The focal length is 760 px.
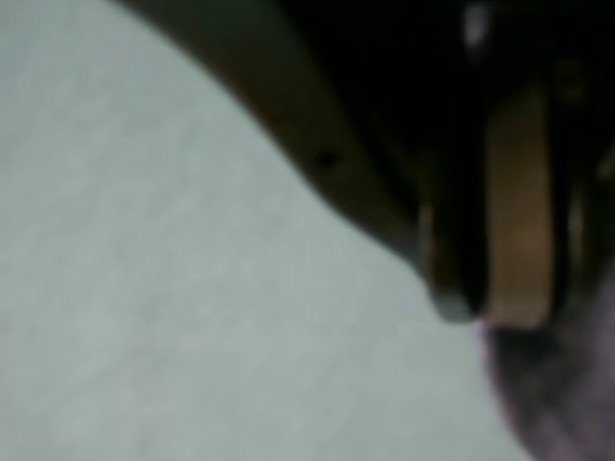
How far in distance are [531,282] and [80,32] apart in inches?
5.42

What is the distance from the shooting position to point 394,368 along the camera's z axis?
0.579ft

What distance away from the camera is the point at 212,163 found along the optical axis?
18.6 centimetres

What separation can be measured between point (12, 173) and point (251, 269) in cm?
6.8

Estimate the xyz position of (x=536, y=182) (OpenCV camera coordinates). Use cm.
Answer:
(2.7, -0.6, 8.9)

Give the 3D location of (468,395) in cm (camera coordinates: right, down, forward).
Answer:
(3.5, 3.7, 16.9)

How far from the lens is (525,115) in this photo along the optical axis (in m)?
0.091

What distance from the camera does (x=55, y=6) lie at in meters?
0.194

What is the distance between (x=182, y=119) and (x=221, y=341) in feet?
0.181

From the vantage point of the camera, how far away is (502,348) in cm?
16.0

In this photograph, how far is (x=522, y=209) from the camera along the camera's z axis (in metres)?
0.091

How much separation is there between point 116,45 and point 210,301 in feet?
0.208

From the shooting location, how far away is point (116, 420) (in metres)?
0.222

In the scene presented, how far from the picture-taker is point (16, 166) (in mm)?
213

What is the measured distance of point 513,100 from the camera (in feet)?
0.301

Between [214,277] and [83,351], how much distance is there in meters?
0.047

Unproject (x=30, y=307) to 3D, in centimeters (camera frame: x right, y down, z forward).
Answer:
(-7.0, 2.0, 22.4)

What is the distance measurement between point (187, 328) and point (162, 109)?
5.5 cm
